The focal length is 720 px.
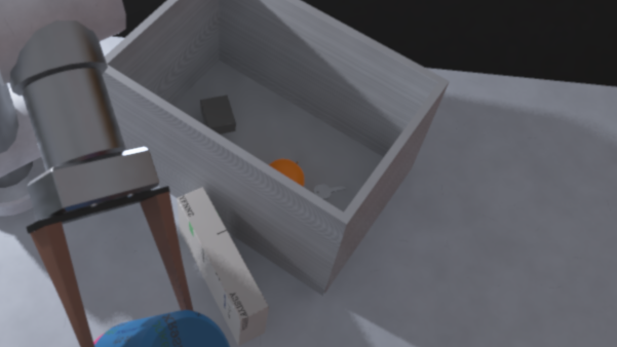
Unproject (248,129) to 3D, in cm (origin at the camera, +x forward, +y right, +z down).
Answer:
(113.5, -9.5, -6.9)

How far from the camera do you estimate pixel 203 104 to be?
112.2 centimetres

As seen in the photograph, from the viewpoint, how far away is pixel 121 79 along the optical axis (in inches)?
35.14

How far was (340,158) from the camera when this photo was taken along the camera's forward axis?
112.6cm

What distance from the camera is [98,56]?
1.902ft

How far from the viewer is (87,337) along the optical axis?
545 millimetres

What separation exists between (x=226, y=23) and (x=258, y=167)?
0.359 m

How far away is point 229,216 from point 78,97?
18.04 inches

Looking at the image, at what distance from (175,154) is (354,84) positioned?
0.282 meters

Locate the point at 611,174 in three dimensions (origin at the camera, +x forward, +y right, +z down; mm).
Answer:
(1169, 482, 0)

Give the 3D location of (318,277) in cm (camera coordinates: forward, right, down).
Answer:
(97.2, 1.3, 14.0)

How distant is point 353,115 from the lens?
110.1cm

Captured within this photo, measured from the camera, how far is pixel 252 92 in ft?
3.851

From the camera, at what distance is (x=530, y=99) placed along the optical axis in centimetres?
123.2

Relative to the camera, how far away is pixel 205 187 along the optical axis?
97.3 cm
